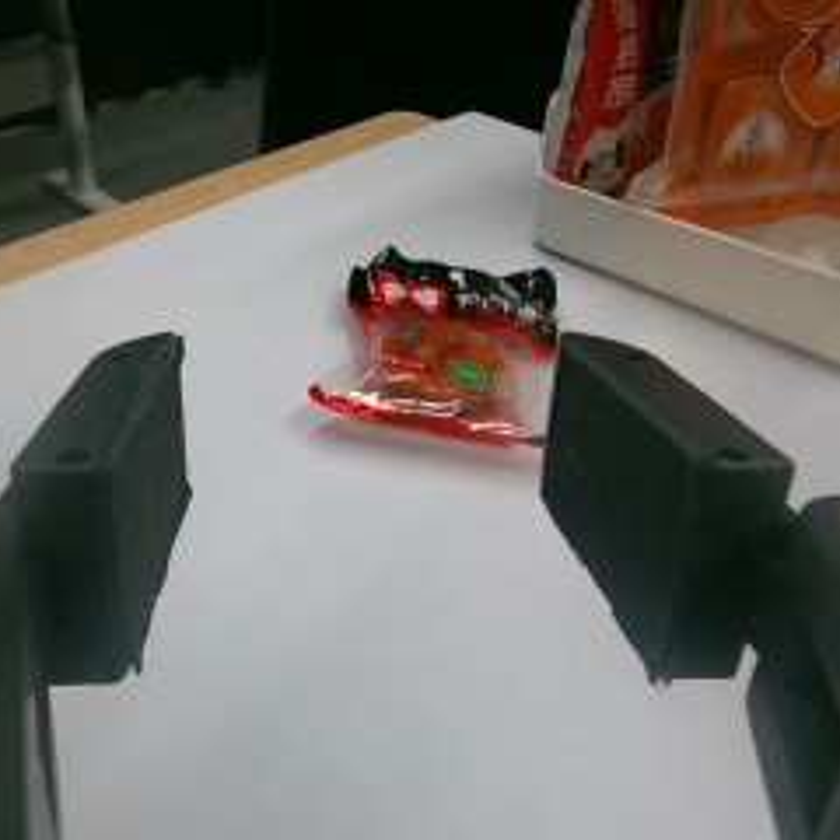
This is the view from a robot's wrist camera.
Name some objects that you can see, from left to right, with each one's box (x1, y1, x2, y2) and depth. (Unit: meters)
red plastic package: [308, 248, 556, 444], 0.369 m
red snack packet: [308, 315, 536, 444], 0.353 m
red snack packet: [346, 245, 556, 357], 0.425 m
red plastic package: [542, 0, 682, 196], 0.434 m

